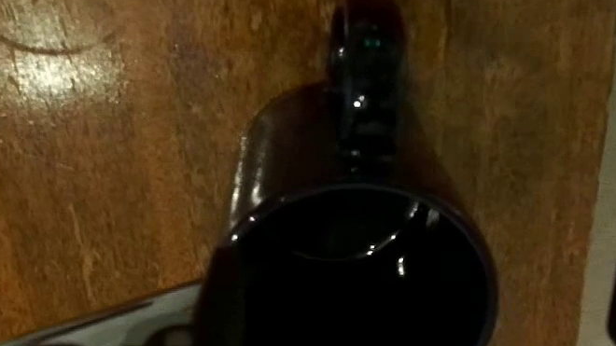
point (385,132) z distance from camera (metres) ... 0.185
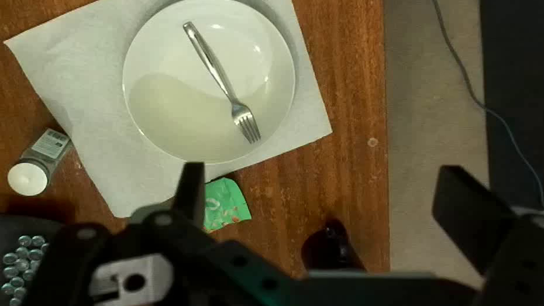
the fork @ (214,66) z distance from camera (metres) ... 0.547
